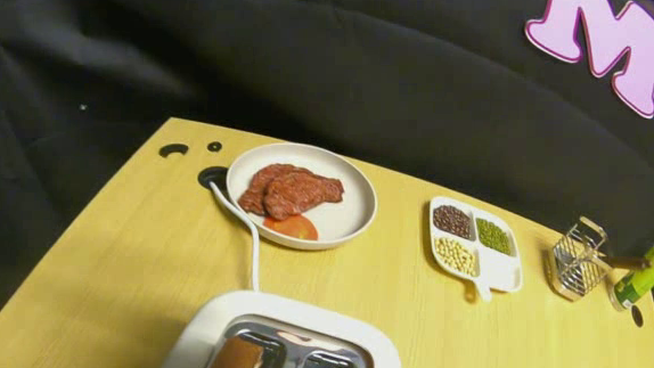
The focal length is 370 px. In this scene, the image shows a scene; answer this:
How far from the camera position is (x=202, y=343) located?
0.535ft

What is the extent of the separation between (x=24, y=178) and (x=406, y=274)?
0.807 m

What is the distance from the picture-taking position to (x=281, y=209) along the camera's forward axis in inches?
18.56

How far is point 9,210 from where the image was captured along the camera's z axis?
2.006 feet

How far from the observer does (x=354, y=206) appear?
53.4 cm

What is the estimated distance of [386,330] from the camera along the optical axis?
1.224 feet

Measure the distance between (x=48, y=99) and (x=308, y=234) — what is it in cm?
63.1

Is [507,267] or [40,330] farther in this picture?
[507,267]

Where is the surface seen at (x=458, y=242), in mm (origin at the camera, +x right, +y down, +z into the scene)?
(192, 83, 508)

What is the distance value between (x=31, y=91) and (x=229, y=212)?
548mm

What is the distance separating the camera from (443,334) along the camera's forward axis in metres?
0.384

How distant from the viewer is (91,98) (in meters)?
0.642

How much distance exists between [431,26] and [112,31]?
53.0cm

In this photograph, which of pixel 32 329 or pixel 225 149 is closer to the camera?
pixel 32 329

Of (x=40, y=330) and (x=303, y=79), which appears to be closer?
(x=40, y=330)

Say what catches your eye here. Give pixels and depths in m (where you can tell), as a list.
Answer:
- green bottle (648,276)
- wire basket (577,259)
- white plate (352,221): 0.506 m

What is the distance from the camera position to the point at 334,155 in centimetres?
59.1

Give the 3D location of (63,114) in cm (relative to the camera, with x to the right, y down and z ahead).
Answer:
(-53.9, -20.2, 64.8)
